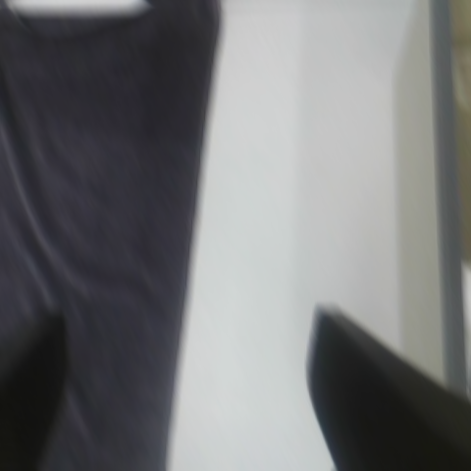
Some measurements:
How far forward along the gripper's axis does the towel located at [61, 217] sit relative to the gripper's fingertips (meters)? 0.366
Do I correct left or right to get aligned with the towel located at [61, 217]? left
